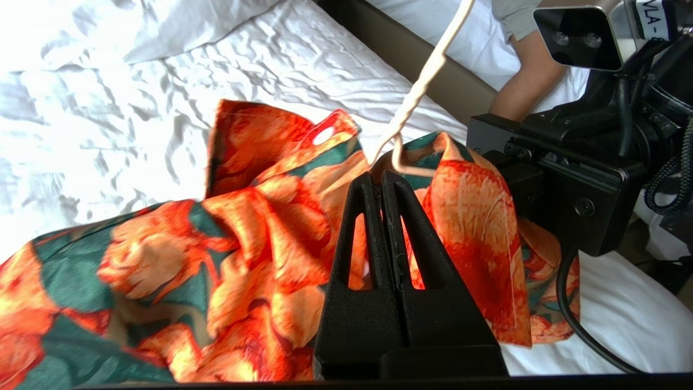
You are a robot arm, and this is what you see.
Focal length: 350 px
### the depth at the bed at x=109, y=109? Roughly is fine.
65 centimetres

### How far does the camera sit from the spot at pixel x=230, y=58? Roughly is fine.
78 centimetres

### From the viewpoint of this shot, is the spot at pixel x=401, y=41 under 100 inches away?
Yes

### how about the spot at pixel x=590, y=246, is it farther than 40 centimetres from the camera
No

